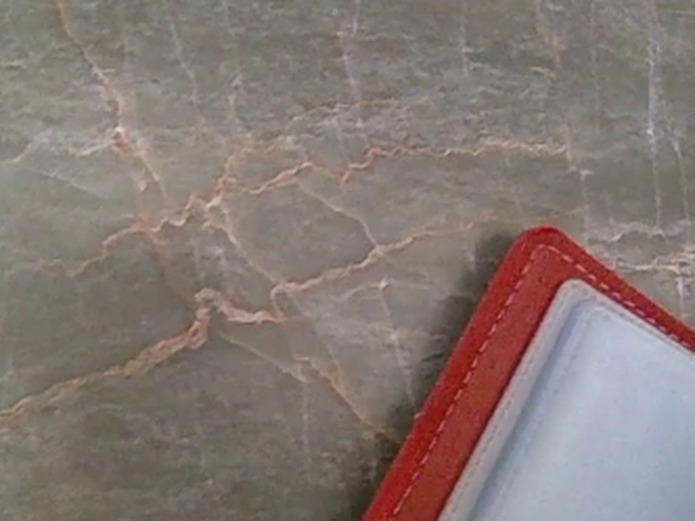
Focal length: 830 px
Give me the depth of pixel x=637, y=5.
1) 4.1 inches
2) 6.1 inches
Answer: 2
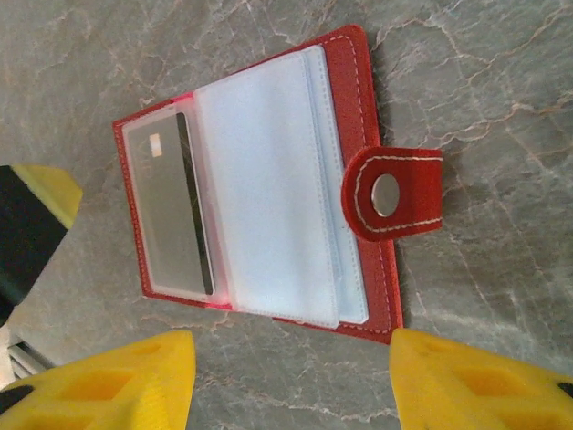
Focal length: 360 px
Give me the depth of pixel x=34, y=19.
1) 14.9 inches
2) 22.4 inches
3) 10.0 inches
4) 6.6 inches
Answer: 3
